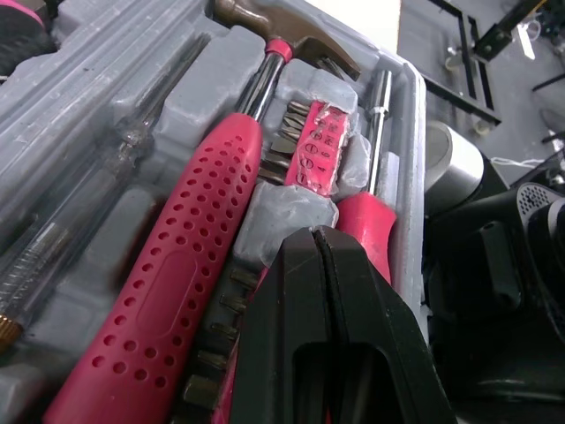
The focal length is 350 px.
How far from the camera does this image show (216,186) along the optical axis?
0.341 ft

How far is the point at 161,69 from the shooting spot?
0.117 m

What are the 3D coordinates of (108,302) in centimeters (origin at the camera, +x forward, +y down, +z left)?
(8.5, 2.3, 4.5)

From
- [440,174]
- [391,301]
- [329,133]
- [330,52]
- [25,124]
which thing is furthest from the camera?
[440,174]

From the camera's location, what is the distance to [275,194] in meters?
0.115

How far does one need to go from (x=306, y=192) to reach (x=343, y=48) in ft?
0.322

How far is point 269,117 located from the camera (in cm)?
13.6

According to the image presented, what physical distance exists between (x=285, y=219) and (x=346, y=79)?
92 millimetres

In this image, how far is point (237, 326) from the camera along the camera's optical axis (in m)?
0.094

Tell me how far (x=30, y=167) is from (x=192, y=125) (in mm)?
48

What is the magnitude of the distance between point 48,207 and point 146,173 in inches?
1.11

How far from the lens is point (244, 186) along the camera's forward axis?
0.109 metres

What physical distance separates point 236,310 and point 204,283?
0.012 m

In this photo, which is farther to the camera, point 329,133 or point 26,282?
point 329,133

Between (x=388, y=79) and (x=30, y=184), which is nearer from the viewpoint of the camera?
(x=30, y=184)

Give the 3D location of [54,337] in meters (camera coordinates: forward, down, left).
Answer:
(0.077, 0.029, 0.053)

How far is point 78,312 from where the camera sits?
8.1 centimetres

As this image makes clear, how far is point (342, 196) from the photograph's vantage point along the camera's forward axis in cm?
13.0

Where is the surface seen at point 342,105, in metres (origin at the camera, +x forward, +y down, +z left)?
(0.149, -0.045, -0.023)

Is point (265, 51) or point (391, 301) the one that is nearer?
point (391, 301)

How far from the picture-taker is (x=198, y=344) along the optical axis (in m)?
0.089

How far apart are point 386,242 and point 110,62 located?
0.352ft

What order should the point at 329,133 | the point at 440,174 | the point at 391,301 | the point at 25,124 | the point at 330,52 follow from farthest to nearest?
the point at 440,174, the point at 330,52, the point at 329,133, the point at 25,124, the point at 391,301
